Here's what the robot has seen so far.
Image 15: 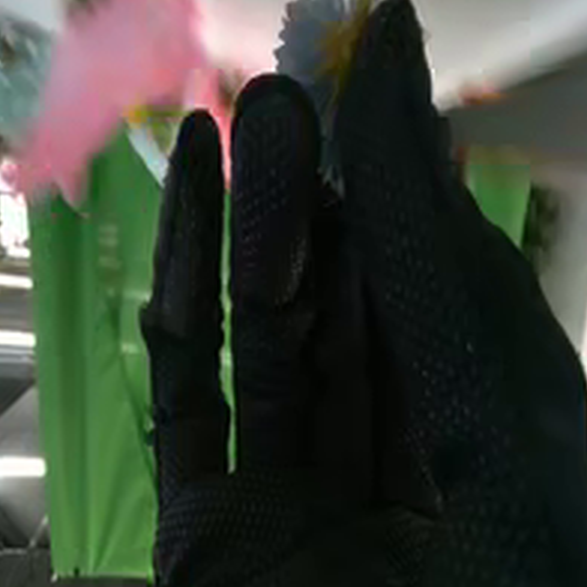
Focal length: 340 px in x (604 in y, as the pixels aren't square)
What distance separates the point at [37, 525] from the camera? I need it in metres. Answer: Approx. 2.95m.
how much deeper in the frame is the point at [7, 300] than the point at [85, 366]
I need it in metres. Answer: Approx. 1.87m.
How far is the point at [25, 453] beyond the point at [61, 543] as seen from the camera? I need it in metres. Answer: Approx. 1.80m.
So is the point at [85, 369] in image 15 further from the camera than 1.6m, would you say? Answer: No.
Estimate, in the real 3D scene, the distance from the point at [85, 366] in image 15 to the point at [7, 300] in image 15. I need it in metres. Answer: Approx. 2.66m.
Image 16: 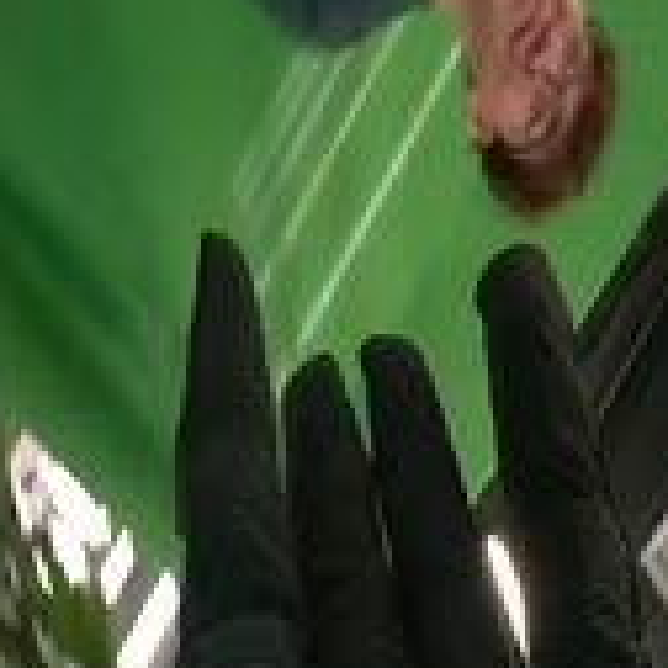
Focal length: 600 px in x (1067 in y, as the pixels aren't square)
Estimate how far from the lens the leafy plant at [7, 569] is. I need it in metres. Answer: Approx. 2.89m.
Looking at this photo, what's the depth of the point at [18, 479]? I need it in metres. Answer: Approx. 3.01m.
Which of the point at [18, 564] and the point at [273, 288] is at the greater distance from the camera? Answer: The point at [18, 564].
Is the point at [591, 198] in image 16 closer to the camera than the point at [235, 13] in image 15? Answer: No.
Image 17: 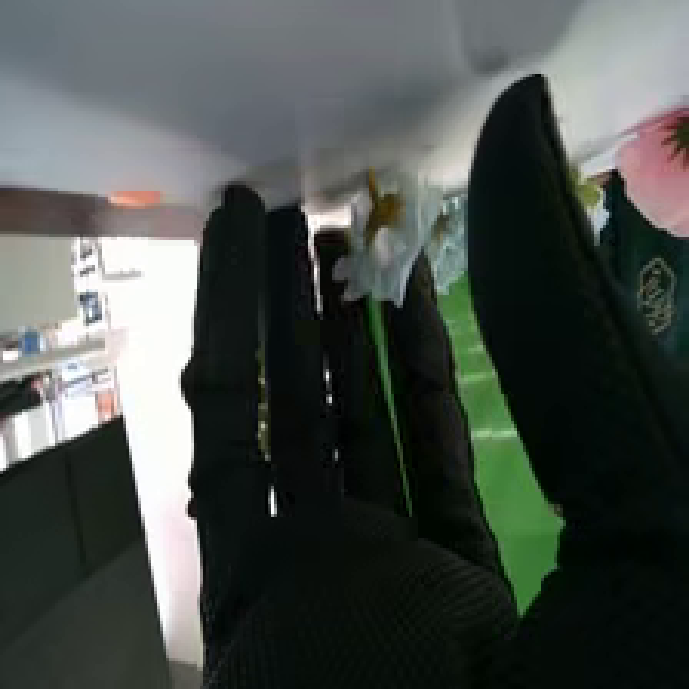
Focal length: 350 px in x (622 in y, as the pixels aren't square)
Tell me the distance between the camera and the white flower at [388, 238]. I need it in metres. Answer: Approx. 0.13m.
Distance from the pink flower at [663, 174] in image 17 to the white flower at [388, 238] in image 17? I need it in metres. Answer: Approx. 0.14m.
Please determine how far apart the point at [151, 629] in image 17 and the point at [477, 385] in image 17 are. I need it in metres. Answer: Approx. 1.11m.
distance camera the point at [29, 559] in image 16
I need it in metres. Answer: Approx. 2.94m.
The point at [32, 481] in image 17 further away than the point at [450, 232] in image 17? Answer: Yes.
